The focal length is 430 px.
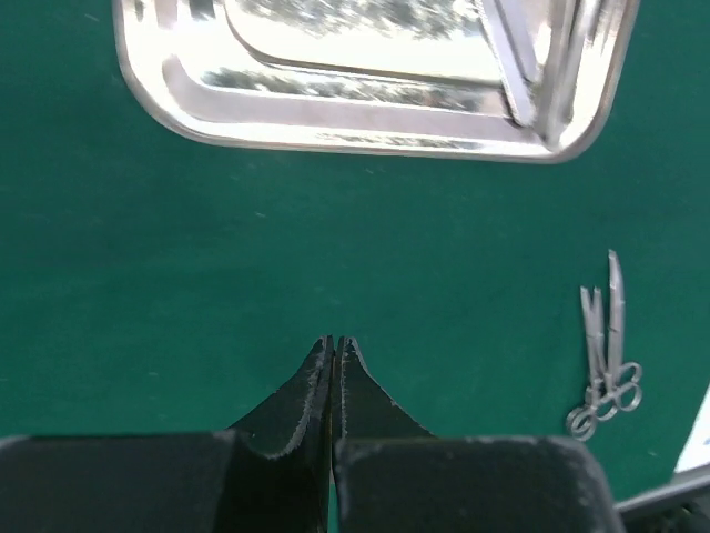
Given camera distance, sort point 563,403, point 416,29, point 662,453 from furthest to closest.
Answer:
point 662,453, point 563,403, point 416,29

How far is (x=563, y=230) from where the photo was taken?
280 mm

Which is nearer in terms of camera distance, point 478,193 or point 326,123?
point 326,123

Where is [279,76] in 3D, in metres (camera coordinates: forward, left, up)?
(0.197, 0.038, 0.089)

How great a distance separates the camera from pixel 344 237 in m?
0.235

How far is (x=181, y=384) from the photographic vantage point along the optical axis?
0.775 ft

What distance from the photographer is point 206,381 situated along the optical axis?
0.240 meters

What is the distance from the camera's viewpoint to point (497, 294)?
0.282m

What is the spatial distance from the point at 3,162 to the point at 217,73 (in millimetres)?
95

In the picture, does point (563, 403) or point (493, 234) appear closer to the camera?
point (493, 234)

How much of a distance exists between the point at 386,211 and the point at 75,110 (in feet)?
0.489

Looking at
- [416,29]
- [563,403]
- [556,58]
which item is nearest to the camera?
[416,29]

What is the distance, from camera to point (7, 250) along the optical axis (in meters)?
0.188

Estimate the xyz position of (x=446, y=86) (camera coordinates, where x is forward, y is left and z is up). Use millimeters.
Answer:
(222, -44, 95)

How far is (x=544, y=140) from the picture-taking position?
0.250 meters

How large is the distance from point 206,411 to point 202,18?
0.655ft

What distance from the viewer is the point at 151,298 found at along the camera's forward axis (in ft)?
0.704

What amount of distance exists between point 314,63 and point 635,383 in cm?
35.5

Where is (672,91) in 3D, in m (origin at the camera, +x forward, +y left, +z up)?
(0.269, -0.195, 0.112)

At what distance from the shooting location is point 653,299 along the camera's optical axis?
33.2cm

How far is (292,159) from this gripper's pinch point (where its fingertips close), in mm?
104

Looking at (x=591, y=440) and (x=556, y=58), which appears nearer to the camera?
(x=556, y=58)

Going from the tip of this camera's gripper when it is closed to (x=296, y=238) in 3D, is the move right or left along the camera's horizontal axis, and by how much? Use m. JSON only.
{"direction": "left", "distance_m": 0.026}

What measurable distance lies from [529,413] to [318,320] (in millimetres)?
196

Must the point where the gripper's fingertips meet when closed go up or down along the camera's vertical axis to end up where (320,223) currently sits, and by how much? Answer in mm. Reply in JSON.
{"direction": "up", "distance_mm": 49}

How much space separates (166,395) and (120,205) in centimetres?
10.6

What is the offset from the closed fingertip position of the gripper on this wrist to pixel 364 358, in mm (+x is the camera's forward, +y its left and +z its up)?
(119, -9, -30)
